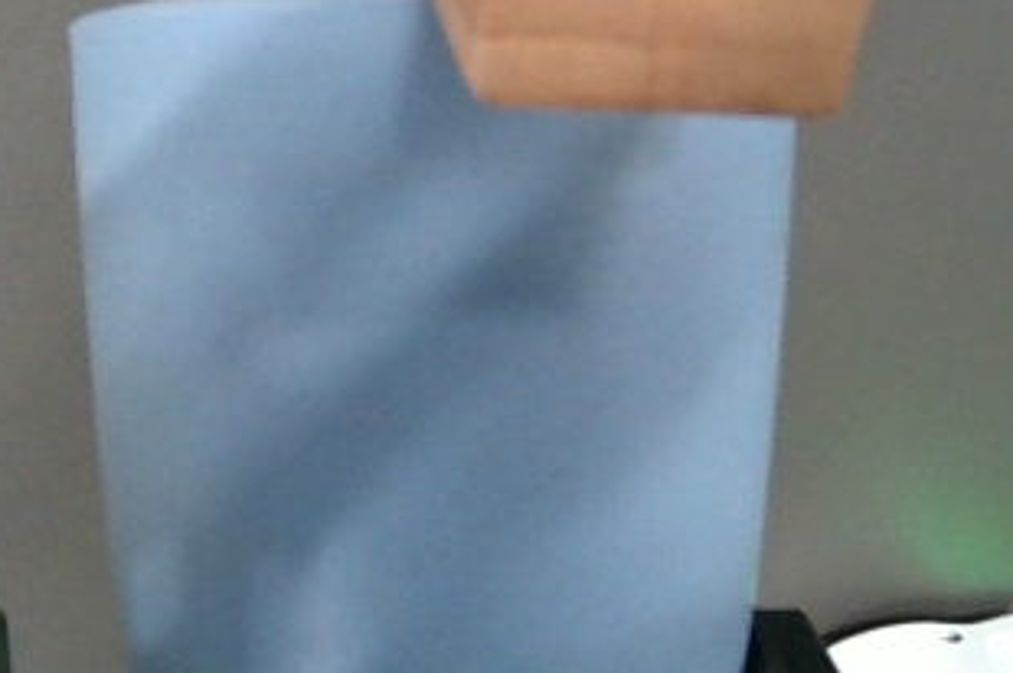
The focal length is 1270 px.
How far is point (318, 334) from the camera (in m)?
0.117
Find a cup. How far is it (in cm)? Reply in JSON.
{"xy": [426, 534], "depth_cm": 12.1}
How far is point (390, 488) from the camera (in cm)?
12.0
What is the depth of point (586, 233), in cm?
11.3
